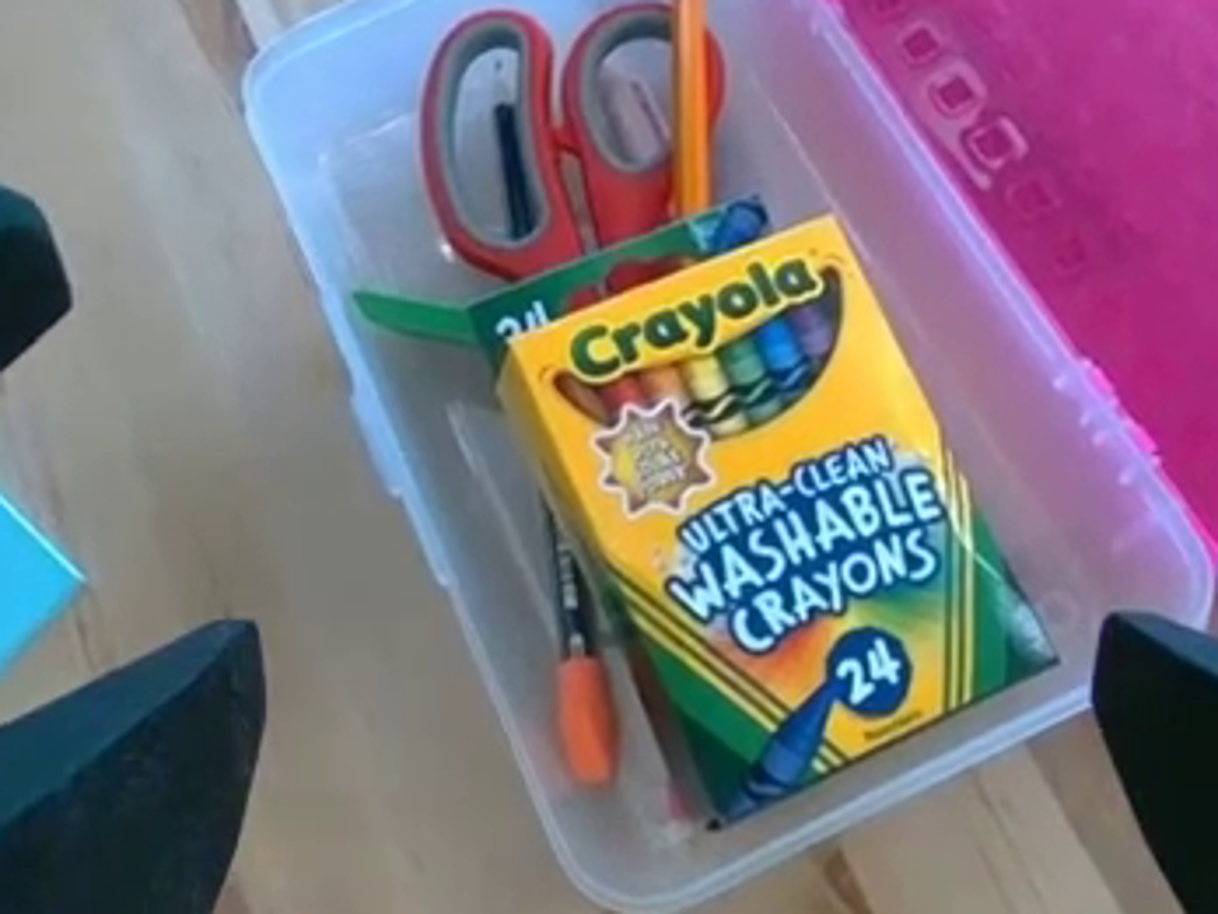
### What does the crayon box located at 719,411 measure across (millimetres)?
70 mm.

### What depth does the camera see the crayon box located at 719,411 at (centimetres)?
20.9 cm.

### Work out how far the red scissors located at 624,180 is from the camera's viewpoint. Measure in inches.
10.3 in.

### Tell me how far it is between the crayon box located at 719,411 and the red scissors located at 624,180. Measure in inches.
3.0 in.

